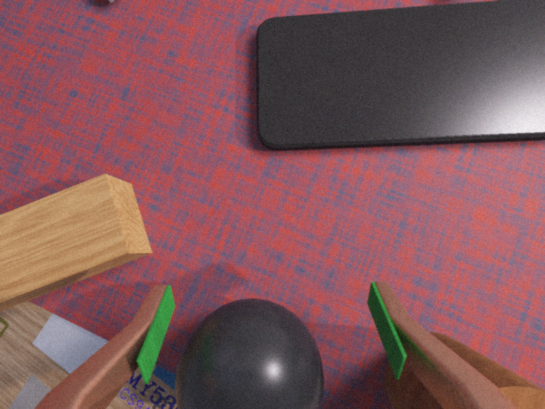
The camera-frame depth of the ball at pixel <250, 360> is 97 mm.
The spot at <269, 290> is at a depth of 152 mm.
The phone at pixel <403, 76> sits 154 mm from the camera.
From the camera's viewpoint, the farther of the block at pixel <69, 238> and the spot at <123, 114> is the spot at <123, 114>.
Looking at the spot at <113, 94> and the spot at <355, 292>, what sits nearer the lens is the spot at <355, 292>.
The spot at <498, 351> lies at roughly 139 mm from the camera.
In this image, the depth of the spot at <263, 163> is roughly 162 mm.
